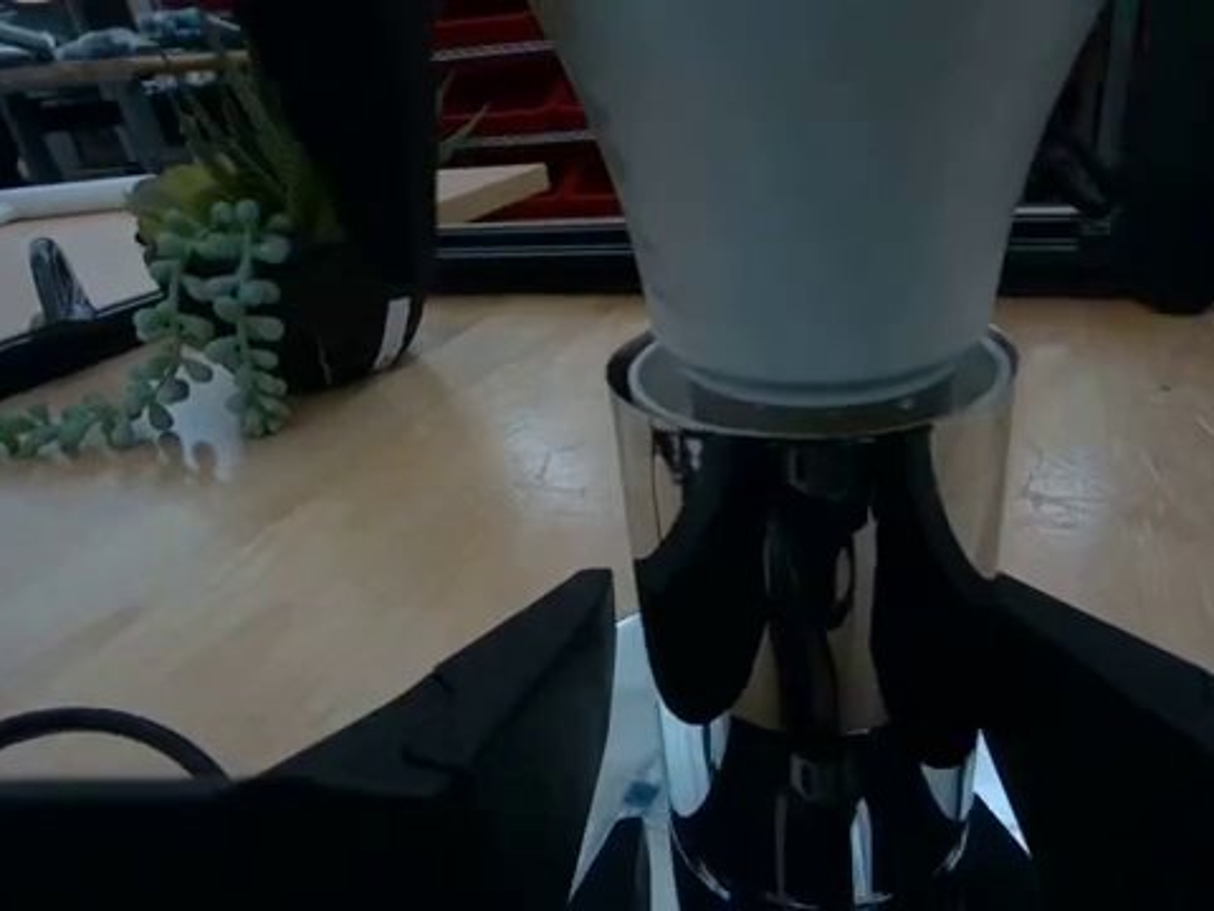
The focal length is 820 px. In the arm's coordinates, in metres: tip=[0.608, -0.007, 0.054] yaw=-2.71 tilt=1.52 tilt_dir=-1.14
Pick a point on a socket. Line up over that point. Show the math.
Socket: pixel (810, 608)
Where the gripper would land: (791, 826)
Error right in the image ≈ 0.000 m
Error up in the image ≈ -0.025 m, after correcting for the viewing angle (in raw pixels, the point is above the landing spot)
Image right, in the arm's axes = (cos(yaw), sin(yaw)) = (cos(-2.71), sin(-2.71)) = (-0.908, -0.418)
Image up, in the arm's axes = (-sin(yaw), cos(yaw)) = (0.418, -0.908)
Move = error right × image right + error up × image up = 0.000 × (-0.908, -0.418) + (-0.025) × (0.418, -0.908) = (-0.010, 0.023) m
New position = tip + move = (0.608, -0.007) + (-0.010, 0.023) = (0.598, 0.016) m
Distance to move = √((-0.010)² + 0.023²) = 0.025 m
Lined up to begin with (within 0.02 m)? 0.025 ≥ 0.02, so no
